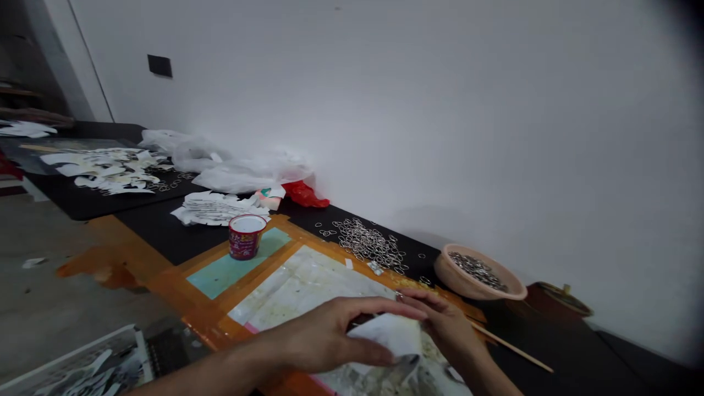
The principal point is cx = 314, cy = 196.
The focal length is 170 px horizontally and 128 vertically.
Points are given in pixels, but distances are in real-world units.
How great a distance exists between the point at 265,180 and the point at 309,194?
0.182 metres

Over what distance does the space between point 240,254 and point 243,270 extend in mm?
46

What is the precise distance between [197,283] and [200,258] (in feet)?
0.241

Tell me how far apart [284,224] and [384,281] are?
0.340 meters

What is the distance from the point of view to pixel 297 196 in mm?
654

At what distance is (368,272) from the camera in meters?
0.451

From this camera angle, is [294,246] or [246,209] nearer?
[294,246]

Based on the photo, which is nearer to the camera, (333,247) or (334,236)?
(333,247)

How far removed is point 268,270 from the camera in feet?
1.287

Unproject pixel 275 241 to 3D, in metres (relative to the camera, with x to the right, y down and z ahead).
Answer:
(-0.108, 0.165, 0.478)

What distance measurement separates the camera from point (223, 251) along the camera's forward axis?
0.412m

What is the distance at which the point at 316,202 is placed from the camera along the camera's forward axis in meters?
0.672

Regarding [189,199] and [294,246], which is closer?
[294,246]

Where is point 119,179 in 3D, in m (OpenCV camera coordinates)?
(-0.621, -0.071, 0.553)

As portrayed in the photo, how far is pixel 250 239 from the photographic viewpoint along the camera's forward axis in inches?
13.83

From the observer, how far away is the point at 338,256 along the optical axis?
1.567ft

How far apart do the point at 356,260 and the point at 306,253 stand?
0.475ft

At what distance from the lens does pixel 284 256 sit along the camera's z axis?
43.7 centimetres

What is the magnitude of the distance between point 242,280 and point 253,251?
77 millimetres

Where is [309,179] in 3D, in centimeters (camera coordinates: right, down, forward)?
(-2.0, -10.0, 76.6)

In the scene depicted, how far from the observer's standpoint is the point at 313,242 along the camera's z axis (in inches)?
19.96
